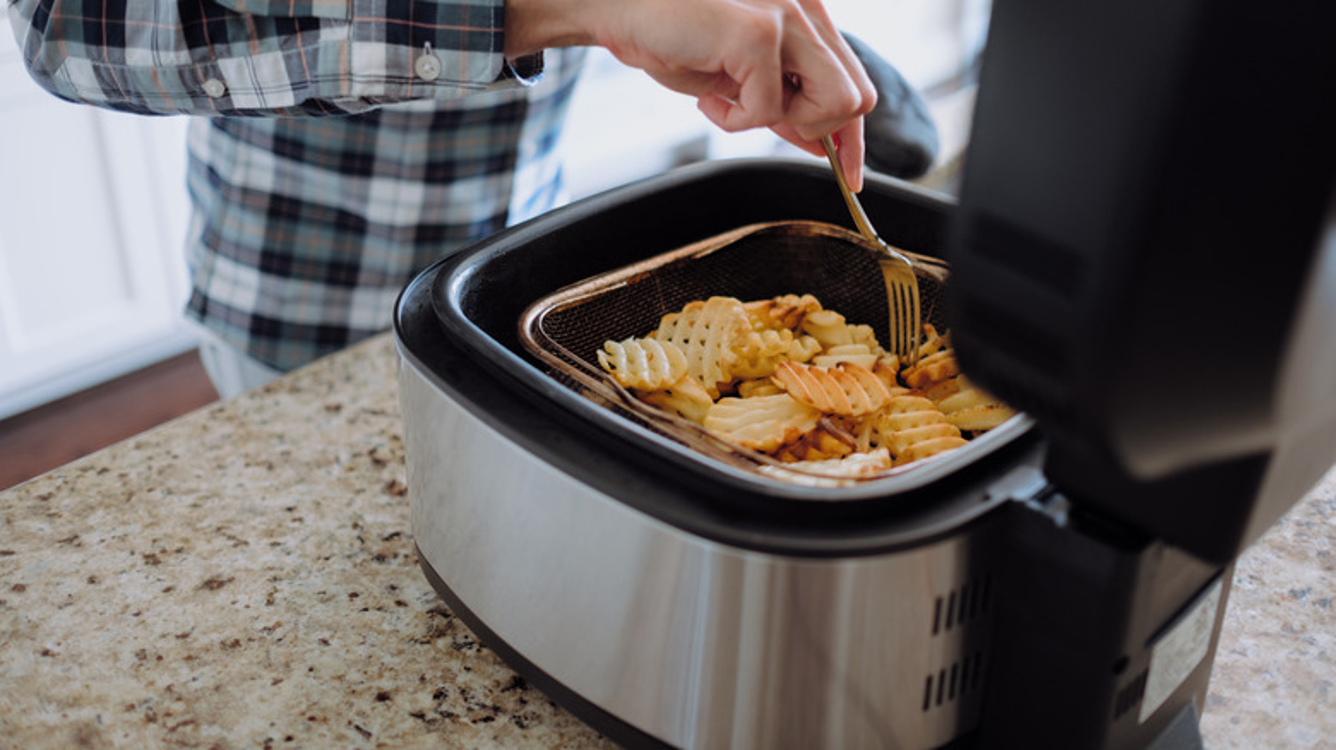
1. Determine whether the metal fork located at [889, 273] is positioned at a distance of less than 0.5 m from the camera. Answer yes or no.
no
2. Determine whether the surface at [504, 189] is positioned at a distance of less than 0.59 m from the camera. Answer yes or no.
no
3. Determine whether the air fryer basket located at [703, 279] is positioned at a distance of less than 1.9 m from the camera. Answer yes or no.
yes
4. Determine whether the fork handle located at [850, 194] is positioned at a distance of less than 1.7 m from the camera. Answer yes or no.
yes
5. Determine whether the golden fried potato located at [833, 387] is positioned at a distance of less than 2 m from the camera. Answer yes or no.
yes
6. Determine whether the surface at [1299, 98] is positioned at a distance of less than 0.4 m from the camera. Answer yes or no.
no
